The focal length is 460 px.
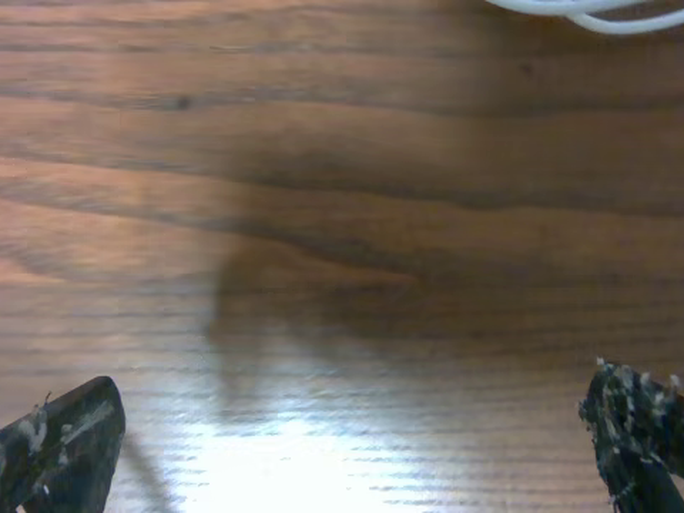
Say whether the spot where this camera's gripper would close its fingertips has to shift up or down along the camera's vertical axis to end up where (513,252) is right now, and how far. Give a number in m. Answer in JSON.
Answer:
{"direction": "up", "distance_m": 0.035}

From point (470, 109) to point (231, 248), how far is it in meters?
0.079

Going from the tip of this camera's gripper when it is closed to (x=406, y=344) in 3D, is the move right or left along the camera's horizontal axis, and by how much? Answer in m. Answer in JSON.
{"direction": "right", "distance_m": 0.018}

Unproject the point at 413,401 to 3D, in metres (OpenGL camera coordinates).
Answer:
(0.020, -0.040, -0.129)

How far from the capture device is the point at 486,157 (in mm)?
130

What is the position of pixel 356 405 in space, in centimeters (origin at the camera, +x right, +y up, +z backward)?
(0.4, -4.2, -13.0)

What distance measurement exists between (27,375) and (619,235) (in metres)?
0.175

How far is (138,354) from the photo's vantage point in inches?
5.27

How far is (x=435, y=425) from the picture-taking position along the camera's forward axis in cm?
12.9

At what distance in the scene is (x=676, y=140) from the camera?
0.418 ft

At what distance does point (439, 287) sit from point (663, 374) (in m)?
0.065

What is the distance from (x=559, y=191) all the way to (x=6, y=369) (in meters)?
0.168

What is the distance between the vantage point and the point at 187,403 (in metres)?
0.133

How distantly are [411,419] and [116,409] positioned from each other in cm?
7.6

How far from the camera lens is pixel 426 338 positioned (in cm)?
13.0

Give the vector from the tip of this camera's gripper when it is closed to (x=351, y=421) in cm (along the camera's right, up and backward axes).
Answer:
(0.3, -1.2, -3.5)

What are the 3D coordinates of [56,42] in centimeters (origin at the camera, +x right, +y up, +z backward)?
(-8.6, 6.5, -13.8)

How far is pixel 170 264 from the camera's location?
0.440 ft

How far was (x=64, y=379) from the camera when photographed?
135 millimetres

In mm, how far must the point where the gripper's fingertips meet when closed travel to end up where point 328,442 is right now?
40

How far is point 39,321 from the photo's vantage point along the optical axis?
5.34 inches

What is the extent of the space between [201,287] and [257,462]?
5.2 centimetres
